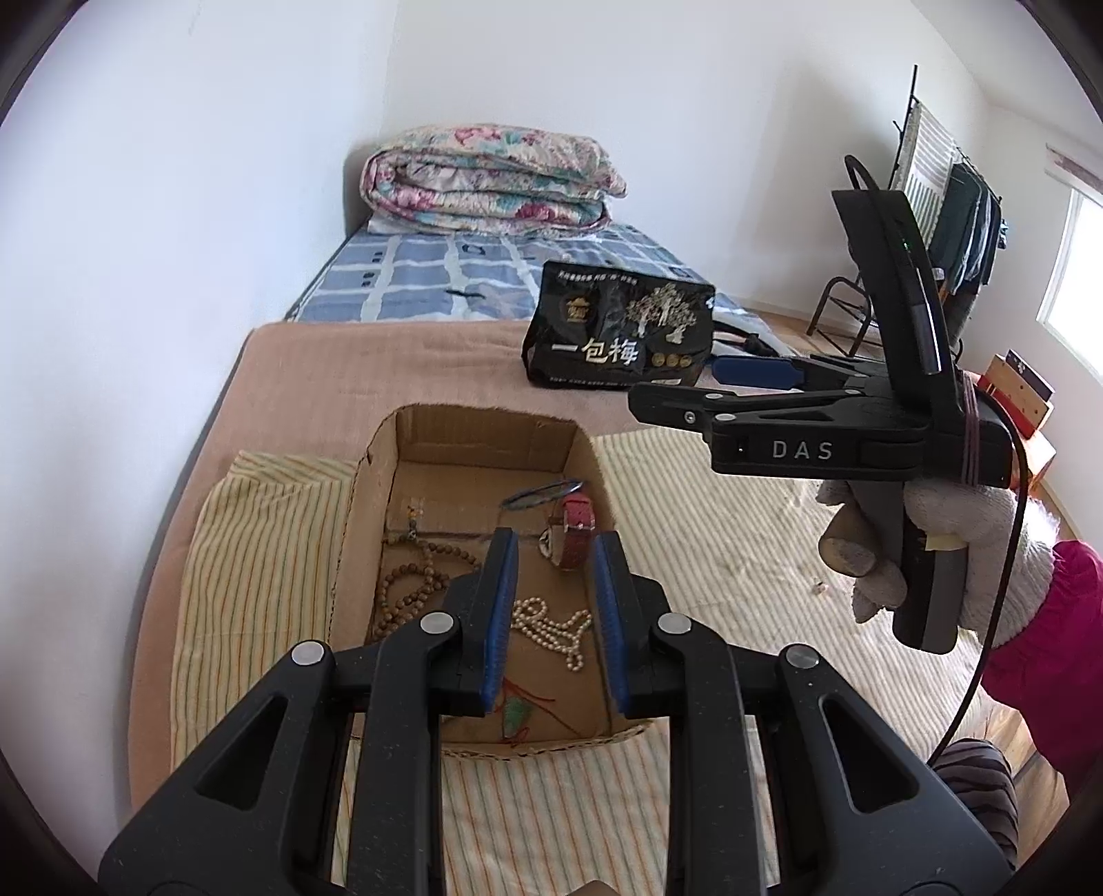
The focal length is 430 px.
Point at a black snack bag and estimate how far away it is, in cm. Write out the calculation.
Position in the image: (606, 328)
Opposite edges: (612, 387), (625, 270)
Apparent size = sqrt((625 - 612)^2 + (387 - 270)^2) = 118 px
Real size: about 14.5 cm
Depth = focal length * real size / apparent size = 430 * 14.5 / 118 = 52.8 cm
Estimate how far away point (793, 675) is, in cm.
6.0
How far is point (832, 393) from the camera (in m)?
0.149
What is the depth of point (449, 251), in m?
0.924
